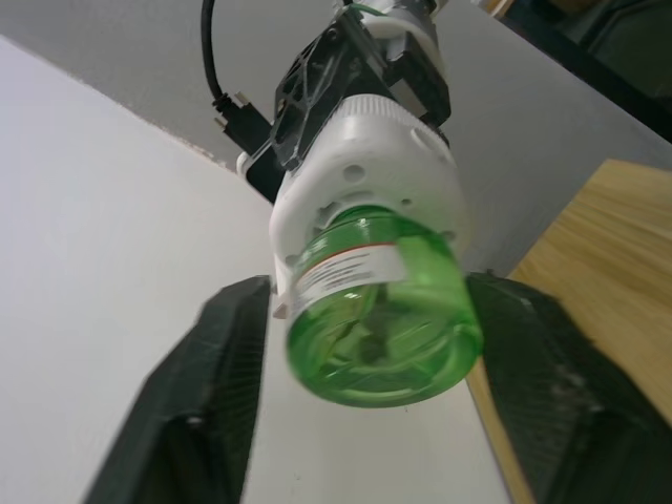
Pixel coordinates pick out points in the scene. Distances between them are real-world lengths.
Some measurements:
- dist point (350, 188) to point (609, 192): 0.45 metres.
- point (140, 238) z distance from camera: 0.39 metres.
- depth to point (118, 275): 0.33 metres.
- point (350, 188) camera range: 0.11 metres.
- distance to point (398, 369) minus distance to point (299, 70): -0.05 metres.
